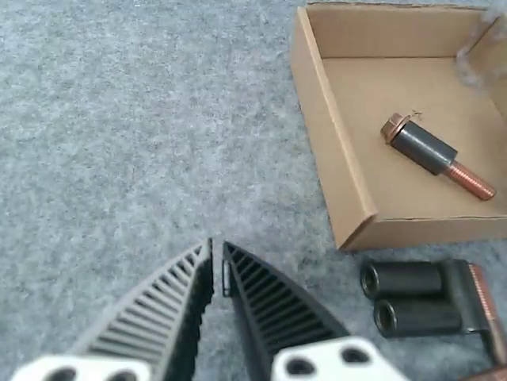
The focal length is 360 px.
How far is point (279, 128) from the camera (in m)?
0.239
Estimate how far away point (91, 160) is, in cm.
21.4
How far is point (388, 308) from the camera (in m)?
0.175
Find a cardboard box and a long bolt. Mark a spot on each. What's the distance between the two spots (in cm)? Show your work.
Cardboard box: at (368, 63), depth ~ 29.1 cm
Long bolt: at (405, 135), depth ~ 23.4 cm
Gap across the image ~ 6.8 cm
Depth gap = 29.1 - 23.4 = 5.7 cm
Distance = sqrt(gap across the image**2 + depth gap**2) = sqrt(6.8**2 + 5.7**2) = 8.9 cm
